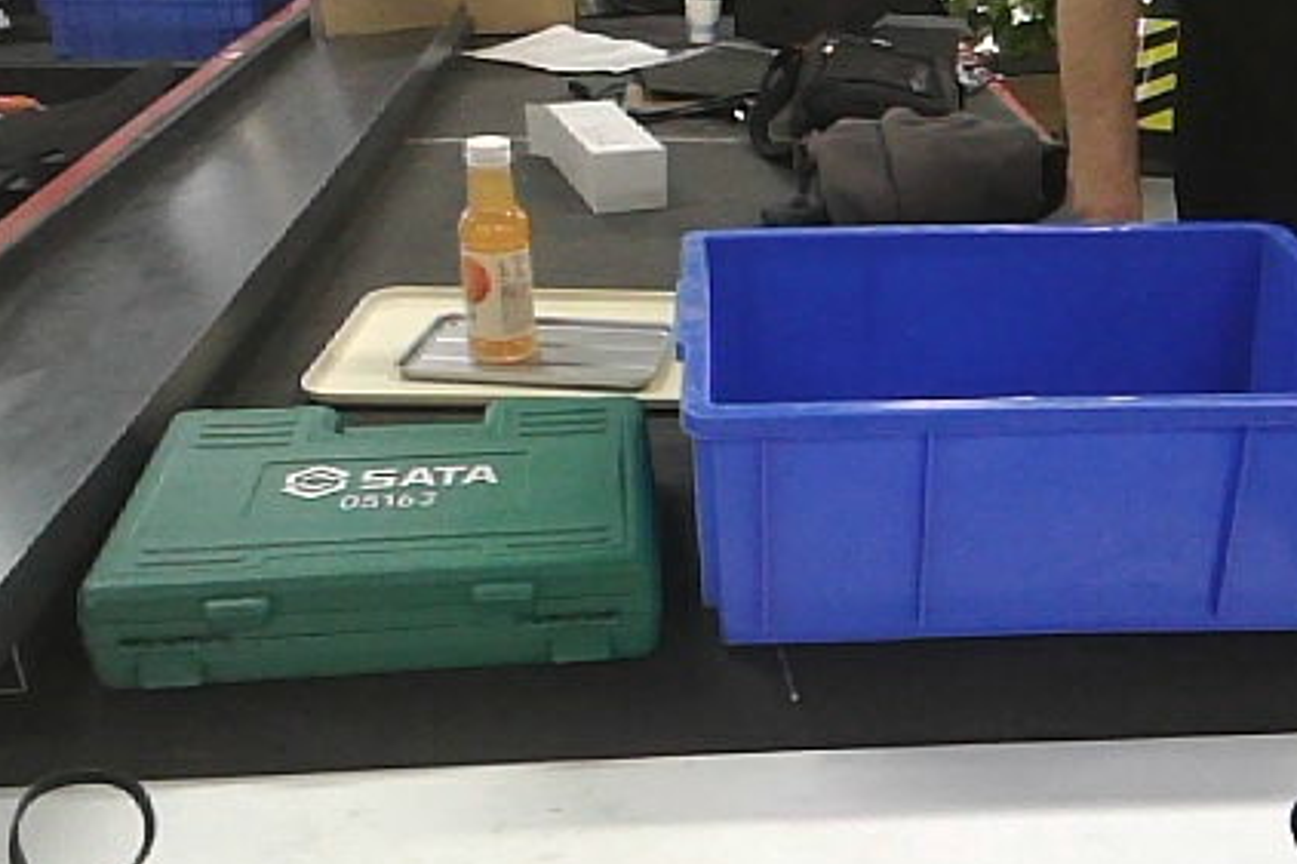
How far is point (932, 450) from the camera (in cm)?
90.3
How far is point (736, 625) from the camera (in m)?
0.964
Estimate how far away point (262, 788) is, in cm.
91.9
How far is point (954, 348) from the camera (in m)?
1.231
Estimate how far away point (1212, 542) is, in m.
0.944
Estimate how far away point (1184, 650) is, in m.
0.980
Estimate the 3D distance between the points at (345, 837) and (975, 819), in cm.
36.6
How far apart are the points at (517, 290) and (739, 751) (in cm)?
56.1
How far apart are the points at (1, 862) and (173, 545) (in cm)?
20.7
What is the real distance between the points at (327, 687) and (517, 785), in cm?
13.7
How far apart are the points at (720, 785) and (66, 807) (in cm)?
38.9
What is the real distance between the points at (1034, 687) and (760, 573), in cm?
18.8
